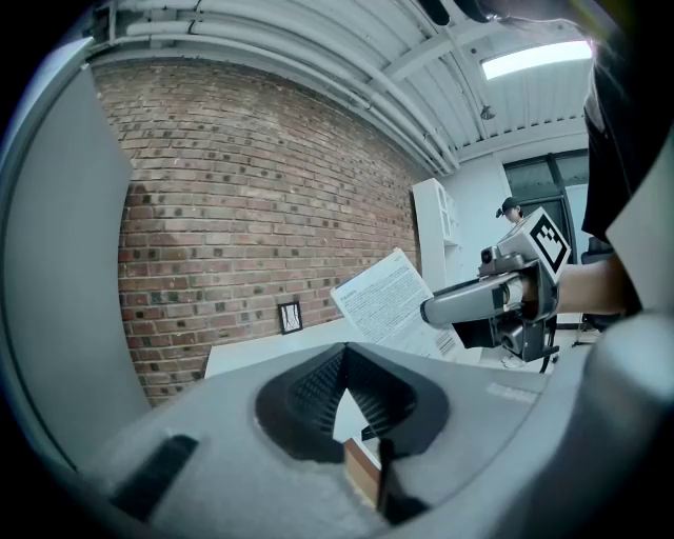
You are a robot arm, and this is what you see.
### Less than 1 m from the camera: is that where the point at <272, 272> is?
Yes

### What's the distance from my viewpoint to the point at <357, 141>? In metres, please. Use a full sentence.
The point at <357, 141> is at a depth of 1.145 m.

